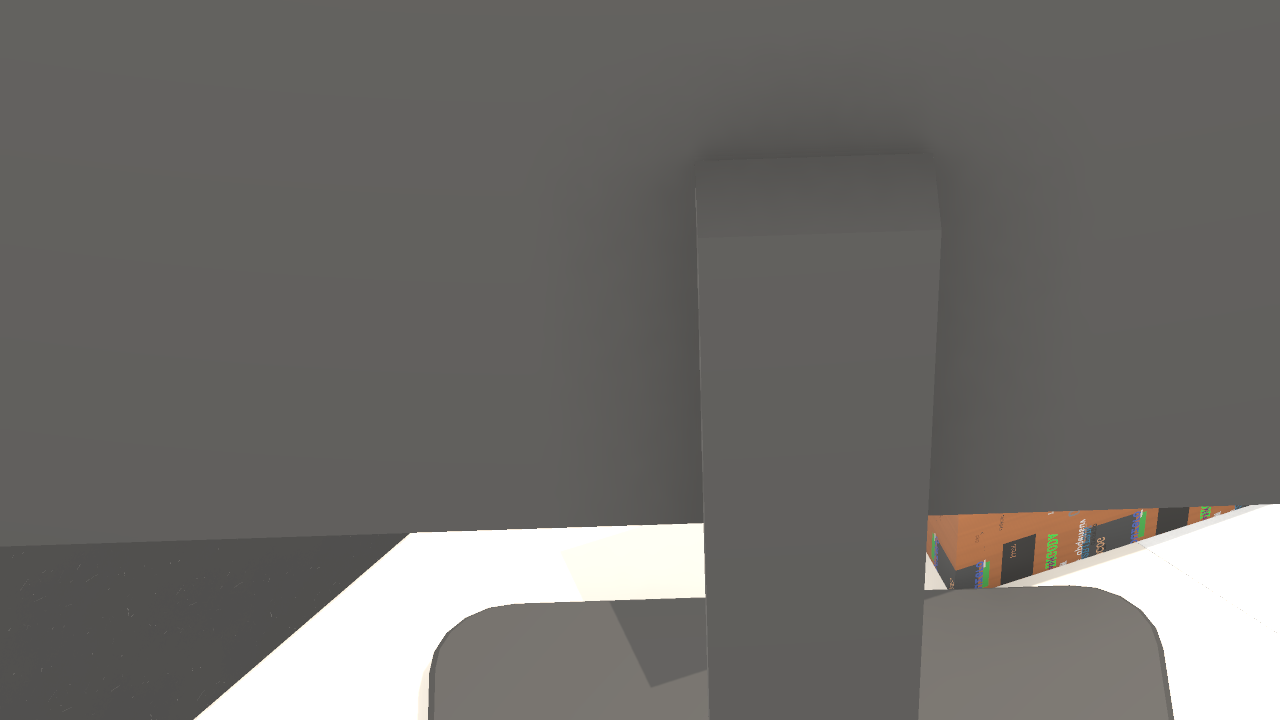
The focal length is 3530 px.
Prompt: When you look at this picture and think about how far things are from the camera, which would you say is nearer, the point at (978, 600) or the point at (1242, 308)?
Response: point at (1242, 308)

Prompt: In terms of distance from the camera, does the point at (898, 589) exceed the point at (71, 696)? (yes/no)
Response: No

Prompt: i need the depth for the point at (1138, 529)
(Unit: m) Leave out the unit.
Response: 1.089

Prompt: Quick check: how far is the point at (1242, 308) from the point at (1138, 529)? (Unit: m) Leave out the unit.
Response: 0.243

Prompt: Need depth of the point at (1140, 647) from the camera. (Unit: m) Leave out the unit.
Response: 1.054

